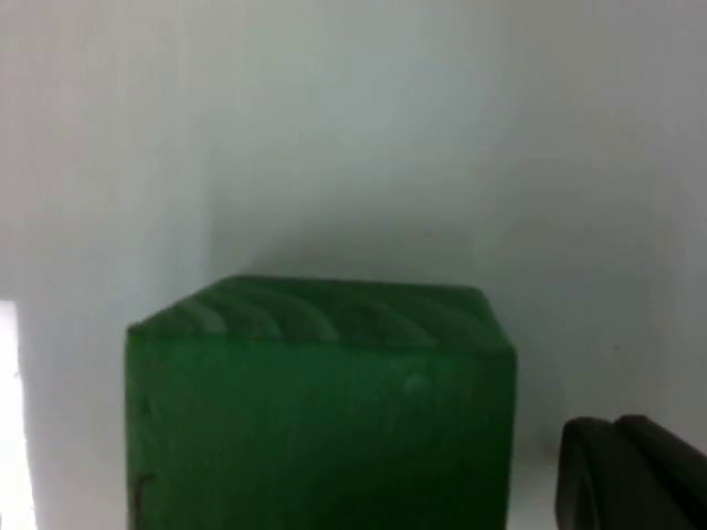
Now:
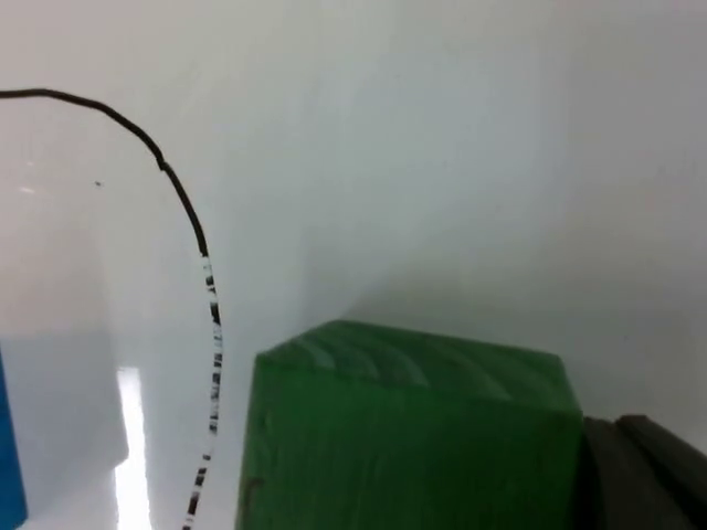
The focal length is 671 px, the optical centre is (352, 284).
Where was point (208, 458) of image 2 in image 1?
out of view
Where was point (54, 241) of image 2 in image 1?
out of view
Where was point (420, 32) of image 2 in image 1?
out of view
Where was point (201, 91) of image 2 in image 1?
out of view
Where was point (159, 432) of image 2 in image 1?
out of view
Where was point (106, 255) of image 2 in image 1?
out of view
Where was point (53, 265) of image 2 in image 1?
out of view
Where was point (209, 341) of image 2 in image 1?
out of view
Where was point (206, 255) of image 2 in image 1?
out of view
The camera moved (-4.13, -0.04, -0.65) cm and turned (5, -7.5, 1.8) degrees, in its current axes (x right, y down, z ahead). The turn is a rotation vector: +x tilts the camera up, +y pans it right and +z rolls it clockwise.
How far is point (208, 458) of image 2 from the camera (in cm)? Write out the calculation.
Match in image 1: out of view, so can't triangulate
Depth by eye ≈ 16.0 cm
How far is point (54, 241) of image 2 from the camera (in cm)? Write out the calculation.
Match in image 1: out of view, so can't triangulate
Depth by eye ≈ 16.7 cm
